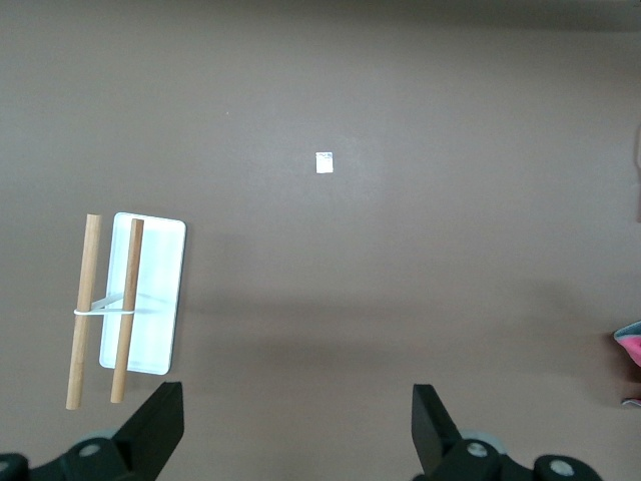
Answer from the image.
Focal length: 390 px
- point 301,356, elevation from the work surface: 0 in
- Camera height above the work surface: 23 in
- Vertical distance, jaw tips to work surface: 17 in
